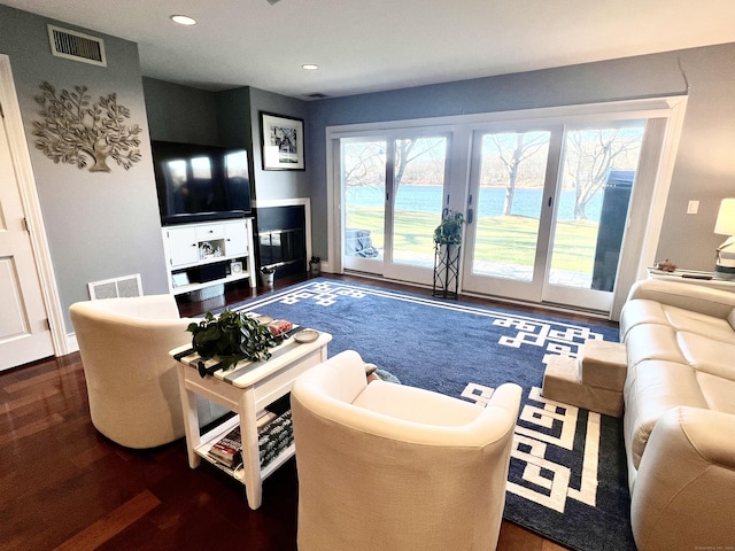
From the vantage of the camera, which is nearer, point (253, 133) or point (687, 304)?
point (687, 304)

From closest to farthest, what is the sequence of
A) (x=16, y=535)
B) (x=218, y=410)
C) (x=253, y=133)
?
(x=16, y=535), (x=218, y=410), (x=253, y=133)

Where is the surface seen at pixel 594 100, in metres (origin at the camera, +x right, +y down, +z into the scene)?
(2.10, -1.62, 3.39)

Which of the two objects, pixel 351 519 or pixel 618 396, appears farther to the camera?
pixel 618 396

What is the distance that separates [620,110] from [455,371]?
2.80 metres

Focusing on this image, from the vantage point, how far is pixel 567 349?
2.97 m

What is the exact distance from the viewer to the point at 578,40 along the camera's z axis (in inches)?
112

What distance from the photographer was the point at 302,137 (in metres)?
5.18

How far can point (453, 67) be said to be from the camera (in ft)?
11.7

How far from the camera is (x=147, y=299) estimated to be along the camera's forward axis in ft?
6.78

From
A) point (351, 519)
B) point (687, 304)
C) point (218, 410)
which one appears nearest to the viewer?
point (351, 519)

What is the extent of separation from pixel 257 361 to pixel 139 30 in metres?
2.82

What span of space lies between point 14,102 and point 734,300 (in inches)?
194

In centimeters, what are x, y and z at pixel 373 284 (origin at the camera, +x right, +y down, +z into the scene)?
(9, 12, 495)

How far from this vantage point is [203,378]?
149 centimetres

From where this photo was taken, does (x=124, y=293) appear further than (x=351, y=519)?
Yes

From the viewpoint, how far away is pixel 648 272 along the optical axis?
3.03 m

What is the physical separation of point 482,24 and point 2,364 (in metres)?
4.21

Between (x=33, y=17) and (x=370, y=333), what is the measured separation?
3.33 metres

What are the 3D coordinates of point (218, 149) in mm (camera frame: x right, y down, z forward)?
(-1683, -1423, 4141)

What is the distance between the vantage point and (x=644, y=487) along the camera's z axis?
1.25 meters

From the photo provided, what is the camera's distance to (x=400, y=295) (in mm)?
4422

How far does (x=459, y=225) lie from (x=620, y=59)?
2.04 meters
